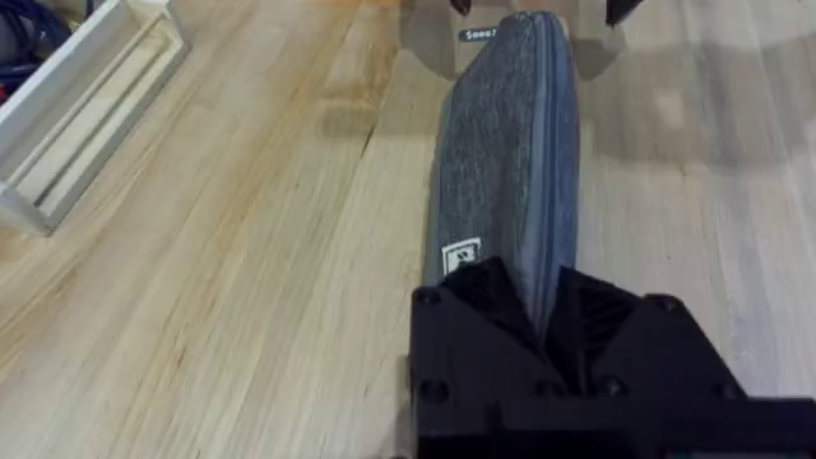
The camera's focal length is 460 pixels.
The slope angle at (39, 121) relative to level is 86°.
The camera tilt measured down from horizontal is 58°.
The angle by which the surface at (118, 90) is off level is 10°.
